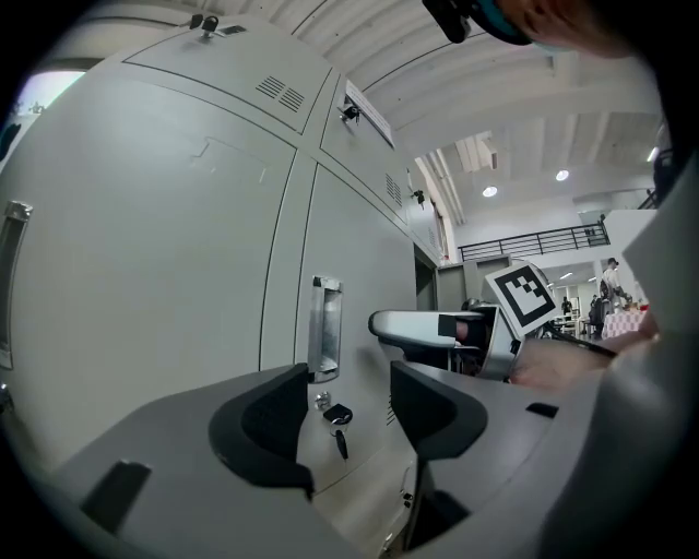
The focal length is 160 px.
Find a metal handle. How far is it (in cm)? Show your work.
Position in the image: (326, 299)
Edges: (323, 382), (326, 279)
Apparent span = sqrt((326 - 323)^2 + (382 - 279)^2) = 103 px
Actual span: about 10.7 cm
Depth = focal length * actual span / apparent span = 160 * 10.7 / 103 = 16.6 cm
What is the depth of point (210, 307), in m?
0.092
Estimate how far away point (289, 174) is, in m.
0.151
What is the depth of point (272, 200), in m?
0.135
